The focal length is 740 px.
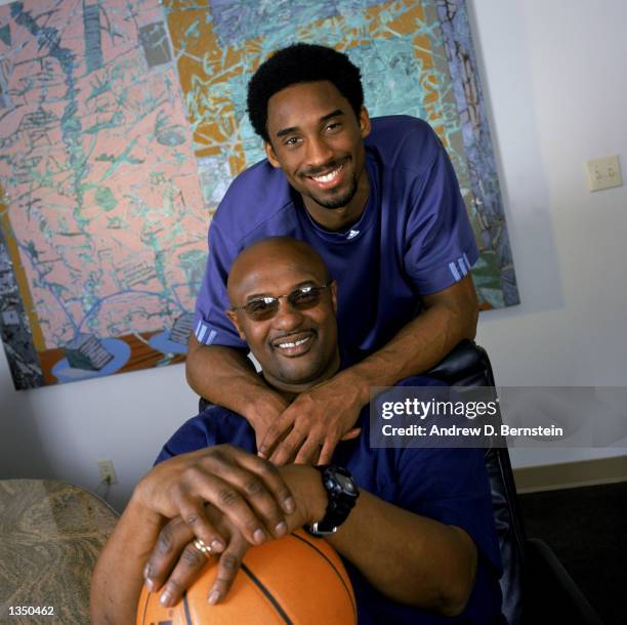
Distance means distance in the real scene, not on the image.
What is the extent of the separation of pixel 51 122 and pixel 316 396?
214 centimetres

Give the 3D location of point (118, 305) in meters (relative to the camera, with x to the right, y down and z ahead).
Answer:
(-0.81, -0.03, 3.08)

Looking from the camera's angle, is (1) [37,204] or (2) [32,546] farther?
(1) [37,204]

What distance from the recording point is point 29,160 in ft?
9.93

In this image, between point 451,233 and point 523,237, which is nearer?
point 451,233

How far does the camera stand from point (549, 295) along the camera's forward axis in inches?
113

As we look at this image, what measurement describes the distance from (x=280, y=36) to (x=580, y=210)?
1.31 metres

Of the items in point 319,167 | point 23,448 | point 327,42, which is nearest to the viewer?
point 319,167

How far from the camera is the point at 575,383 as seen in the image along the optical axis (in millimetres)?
2922

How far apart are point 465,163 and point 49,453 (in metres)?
2.20

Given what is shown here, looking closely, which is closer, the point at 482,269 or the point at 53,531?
the point at 53,531

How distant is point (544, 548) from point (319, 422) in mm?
478

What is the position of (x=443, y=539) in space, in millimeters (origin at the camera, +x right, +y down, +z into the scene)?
(188, 329, 1070)

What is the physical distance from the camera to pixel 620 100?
270 centimetres

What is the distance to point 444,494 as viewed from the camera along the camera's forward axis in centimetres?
120

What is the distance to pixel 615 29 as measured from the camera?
2668 millimetres

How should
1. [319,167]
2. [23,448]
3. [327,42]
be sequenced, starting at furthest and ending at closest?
[23,448], [327,42], [319,167]

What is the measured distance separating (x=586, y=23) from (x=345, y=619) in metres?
2.47

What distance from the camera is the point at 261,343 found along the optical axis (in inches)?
60.6

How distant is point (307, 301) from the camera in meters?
1.52

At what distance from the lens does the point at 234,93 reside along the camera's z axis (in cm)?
285

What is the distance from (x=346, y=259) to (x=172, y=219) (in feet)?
4.62

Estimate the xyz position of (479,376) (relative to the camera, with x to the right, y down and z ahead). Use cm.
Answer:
(33, 13, 148)
